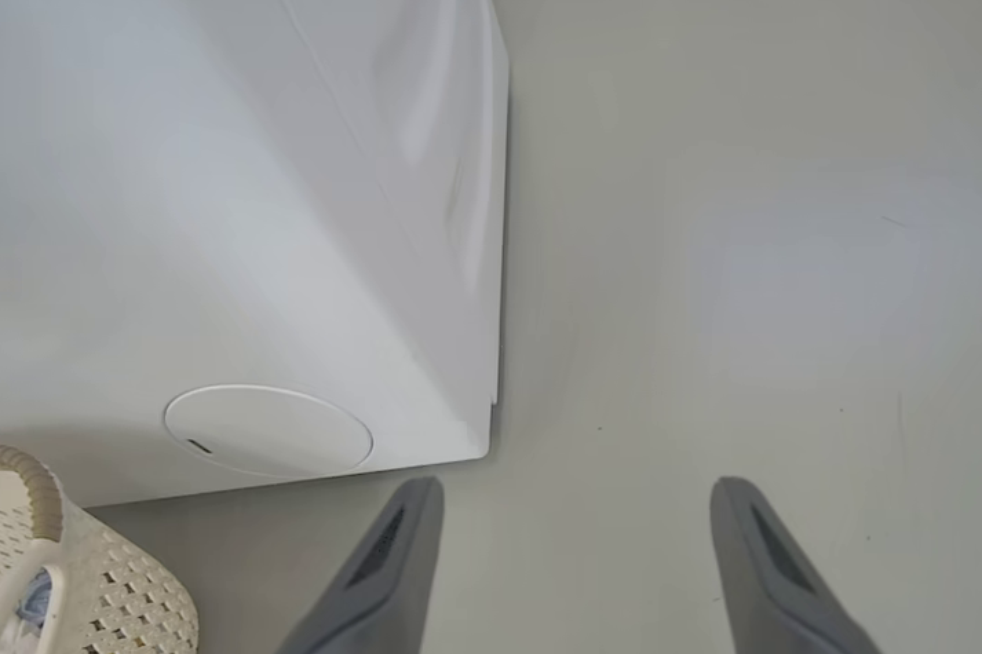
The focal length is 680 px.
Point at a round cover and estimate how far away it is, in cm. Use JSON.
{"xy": [266, 430], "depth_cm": 36.2}
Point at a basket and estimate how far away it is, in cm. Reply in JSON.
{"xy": [115, 636], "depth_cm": 32.4}
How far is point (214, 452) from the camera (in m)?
0.384
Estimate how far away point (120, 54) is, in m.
0.181
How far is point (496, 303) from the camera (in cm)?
46.2
